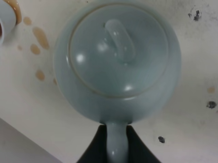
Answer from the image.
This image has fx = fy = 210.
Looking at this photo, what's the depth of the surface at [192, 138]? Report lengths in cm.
26.1 centimeters.
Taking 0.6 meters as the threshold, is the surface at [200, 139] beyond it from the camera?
No.
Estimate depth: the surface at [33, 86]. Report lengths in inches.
12.0 inches.
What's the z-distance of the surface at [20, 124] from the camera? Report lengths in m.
0.369 meters.
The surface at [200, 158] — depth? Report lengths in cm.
27.4 centimeters.
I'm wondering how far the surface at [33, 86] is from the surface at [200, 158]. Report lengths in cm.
25.0 centimeters.
